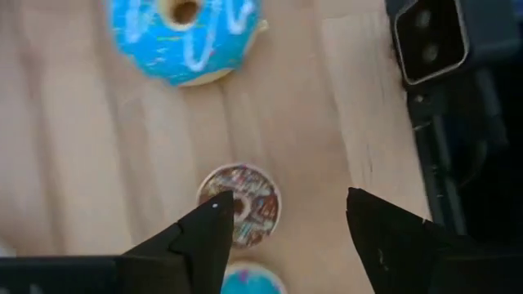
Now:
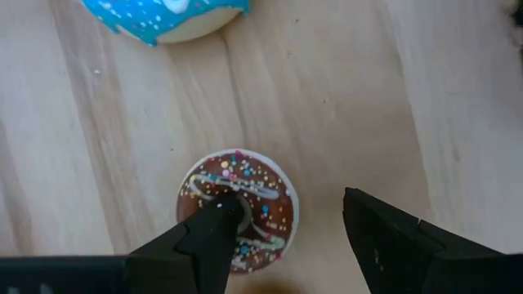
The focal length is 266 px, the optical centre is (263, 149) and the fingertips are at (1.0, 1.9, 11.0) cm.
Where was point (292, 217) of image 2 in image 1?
[278, 207]
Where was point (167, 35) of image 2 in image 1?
[185, 83]
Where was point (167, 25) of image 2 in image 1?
[187, 78]
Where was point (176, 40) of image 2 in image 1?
[189, 85]
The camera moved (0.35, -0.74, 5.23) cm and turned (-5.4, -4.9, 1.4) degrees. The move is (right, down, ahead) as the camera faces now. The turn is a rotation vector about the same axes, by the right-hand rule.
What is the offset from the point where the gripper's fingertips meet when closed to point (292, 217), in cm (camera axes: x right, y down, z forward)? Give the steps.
Match in image 1: (278, 207)
Lens distortion: small
Without the rotation = (278, 207) rotated by (5.4, 4.9, -1.4) degrees = (302, 181)
Shift in y = 181 − 217 = -36 px
Pixels from centre = 181 − 149 = 32 px
Depth = (focal length × move down − pixels from centre × move ahead) / shift = (266 × (-0.74) − 32 × 5.23) / (-36) = (-196.84 − 167.36) / (-36) = -364.2 / (-36) = 10.1 cm
Right of the camera = (x − centre x) × depth / focal length = (292 − 263) × 10.1 / 266 = 1.1 cm
Down from the camera = (y − centre y) × depth / focal length = (217 − 149) × 10.1 / 266 = 2.6 cm
Offset = (right, down, depth) − fingertips = (1.1, 2.6, 10.1) − (1.0, 1.9, 11.0) = (0.1, 0.7, -0.9) cm
Between the fingers? yes
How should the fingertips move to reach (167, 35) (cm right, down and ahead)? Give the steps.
Match in image 1: (185, 83)
Lens distortion: small
Without the rotation = (185, 83) rotated by (5.4, 4.9, -1.4) degrees = (205, 59)
Shift in x = 205 − 167 = 38 px
Pixels from centre = 205 − 263 = -58 px
Depth = (focal length × move right − pixels from centre × move ahead) / shift = (266 × 0.35 − (-58) × 5.23) / 38 = (93.1 − (-303.34)) / 38 = 396.44 / 38 = 10.4 cm
Right of the camera = (x − centre x) × depth / focal length = (167 − 263) × 10.4 / 266 = -3.8 cm
Down from the camera = (y − centre y) × depth / focal length = (35 − 149) × 10.4 / 266 = -4.5 cm
Offset = (right, down, depth) − fingertips = (-3.8, -4.5, 10.4) − (1.0, 1.9, 11.0) = (-4.8, -6.4, -0.6) cm
Between the fingers? no
